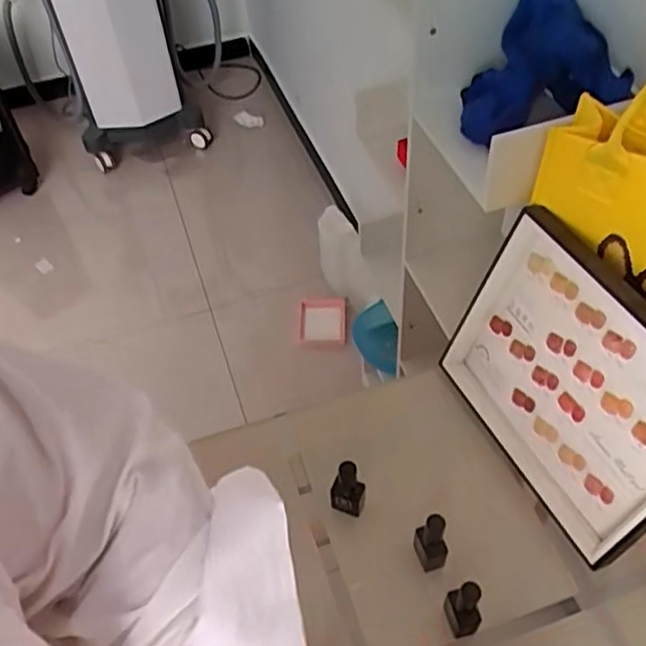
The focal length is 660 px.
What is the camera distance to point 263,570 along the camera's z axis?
336 millimetres

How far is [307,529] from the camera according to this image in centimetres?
71.1

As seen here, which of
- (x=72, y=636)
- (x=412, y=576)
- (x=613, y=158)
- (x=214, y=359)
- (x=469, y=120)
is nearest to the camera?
(x=72, y=636)

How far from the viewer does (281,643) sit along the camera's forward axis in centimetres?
32.9

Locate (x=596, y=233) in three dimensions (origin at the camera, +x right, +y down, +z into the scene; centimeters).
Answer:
(26.1, -8.6, 63.2)

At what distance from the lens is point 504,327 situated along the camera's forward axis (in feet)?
2.313

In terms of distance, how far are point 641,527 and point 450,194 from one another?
0.501m

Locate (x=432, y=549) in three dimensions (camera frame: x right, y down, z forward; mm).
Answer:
(101, 210, 612)

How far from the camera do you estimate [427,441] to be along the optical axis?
754 millimetres

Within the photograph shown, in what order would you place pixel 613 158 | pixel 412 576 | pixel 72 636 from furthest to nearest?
pixel 412 576 → pixel 613 158 → pixel 72 636

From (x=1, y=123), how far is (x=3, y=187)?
19.1 centimetres

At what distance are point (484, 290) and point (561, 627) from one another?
1.100 ft

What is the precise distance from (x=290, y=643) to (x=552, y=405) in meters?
0.419

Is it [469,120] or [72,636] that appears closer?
[72,636]

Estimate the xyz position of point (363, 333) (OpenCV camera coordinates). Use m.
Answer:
(0.089, 0.022, 1.439)

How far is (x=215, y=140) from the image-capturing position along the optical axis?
6.873 ft

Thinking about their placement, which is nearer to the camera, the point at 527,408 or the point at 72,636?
the point at 72,636

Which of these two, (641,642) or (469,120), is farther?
(469,120)

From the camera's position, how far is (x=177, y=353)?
1.768 metres

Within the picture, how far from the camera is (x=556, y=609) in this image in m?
0.618

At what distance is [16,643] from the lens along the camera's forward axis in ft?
0.838

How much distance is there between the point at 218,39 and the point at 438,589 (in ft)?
6.724

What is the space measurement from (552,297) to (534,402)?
4.40 inches
